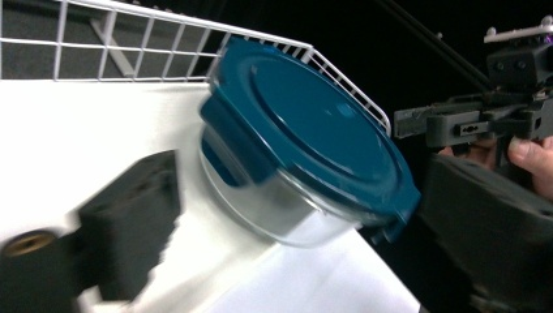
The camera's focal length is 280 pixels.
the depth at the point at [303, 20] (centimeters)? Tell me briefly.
The range from the camera to the point at [303, 20] is 129.5 centimeters.
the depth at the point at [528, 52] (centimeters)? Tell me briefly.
The range from the camera to the point at [528, 52] is 23.9 centimeters.
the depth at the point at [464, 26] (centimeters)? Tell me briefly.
The range from the camera to the point at [464, 26] is 100.0 centimeters.
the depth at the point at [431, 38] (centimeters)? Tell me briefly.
The range from the camera to the point at [431, 38] is 104.4 centimeters.
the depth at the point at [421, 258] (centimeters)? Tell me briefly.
The range from the camera to the point at [421, 258] is 127.3 centimeters.
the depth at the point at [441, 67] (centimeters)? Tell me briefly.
The range from the camera to the point at [441, 67] is 104.4 centimeters.
